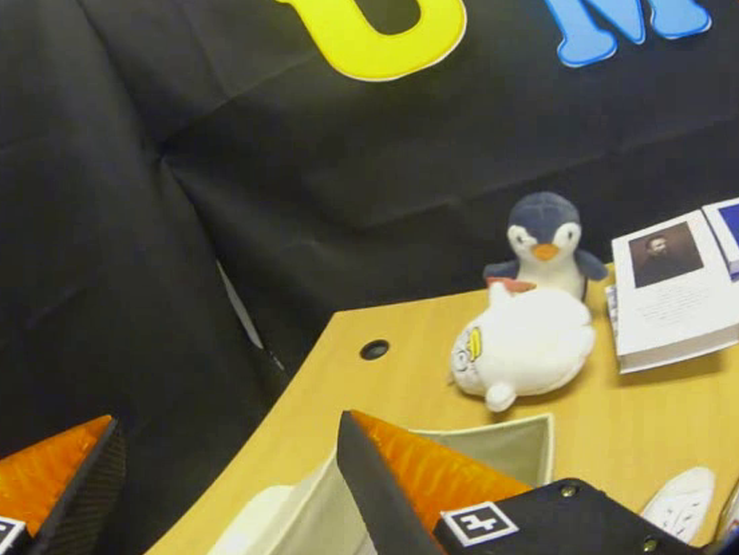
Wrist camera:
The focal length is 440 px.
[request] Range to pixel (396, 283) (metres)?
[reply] 0.98 metres.
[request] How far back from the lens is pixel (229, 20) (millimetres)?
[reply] 731 millimetres.
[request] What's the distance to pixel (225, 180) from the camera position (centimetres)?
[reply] 95 centimetres.
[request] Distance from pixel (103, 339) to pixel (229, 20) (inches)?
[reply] 32 inches.
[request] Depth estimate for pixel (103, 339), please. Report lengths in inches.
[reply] 30 inches.
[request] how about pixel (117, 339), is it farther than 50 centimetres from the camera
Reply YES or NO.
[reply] YES.
